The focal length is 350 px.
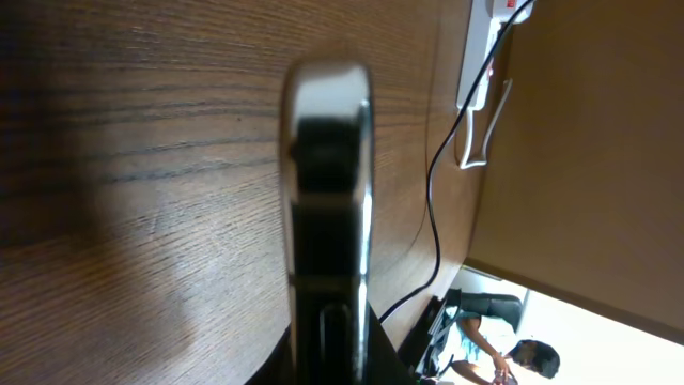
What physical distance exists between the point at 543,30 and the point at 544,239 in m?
0.452

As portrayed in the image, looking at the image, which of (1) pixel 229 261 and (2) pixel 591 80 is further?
(2) pixel 591 80

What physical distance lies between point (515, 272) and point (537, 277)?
0.047 m

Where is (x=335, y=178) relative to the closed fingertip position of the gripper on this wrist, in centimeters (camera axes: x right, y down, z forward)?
(0.0, -3.6, -4.2)

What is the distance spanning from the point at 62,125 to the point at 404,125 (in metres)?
0.246

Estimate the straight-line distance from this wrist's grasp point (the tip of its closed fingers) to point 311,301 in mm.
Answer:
40

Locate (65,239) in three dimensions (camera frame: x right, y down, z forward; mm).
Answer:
(-79, 13, 98)

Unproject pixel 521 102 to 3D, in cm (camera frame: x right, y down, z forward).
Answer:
(39.2, -20.0, 75.9)

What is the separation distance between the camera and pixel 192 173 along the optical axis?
0.427 feet

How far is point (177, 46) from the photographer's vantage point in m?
0.115

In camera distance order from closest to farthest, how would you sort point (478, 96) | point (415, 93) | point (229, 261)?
point (229, 261)
point (415, 93)
point (478, 96)

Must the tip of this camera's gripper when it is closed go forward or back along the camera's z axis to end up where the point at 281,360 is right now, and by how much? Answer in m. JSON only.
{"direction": "back", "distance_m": 0.034}

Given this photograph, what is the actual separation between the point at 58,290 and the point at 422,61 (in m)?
0.293

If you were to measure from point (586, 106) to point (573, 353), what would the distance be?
233.4 centimetres

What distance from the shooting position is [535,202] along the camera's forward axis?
79.0cm

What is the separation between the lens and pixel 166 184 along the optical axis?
12.2cm

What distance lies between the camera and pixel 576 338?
7.581 feet

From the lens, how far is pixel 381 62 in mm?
238

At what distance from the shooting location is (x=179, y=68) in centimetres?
11.7

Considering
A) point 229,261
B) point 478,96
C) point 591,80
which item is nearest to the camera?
point 229,261

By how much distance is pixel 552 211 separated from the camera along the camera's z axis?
0.774 metres

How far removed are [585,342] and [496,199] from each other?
7.060 ft

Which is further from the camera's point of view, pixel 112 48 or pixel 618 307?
pixel 618 307

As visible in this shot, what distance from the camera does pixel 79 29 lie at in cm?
9.1

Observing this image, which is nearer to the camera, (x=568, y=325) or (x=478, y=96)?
(x=478, y=96)

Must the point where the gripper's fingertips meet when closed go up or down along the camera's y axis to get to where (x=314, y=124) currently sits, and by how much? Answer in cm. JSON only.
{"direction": "up", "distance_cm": 4.4}

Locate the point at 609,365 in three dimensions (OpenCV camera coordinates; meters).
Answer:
(1.743, 1.123, 2.242)
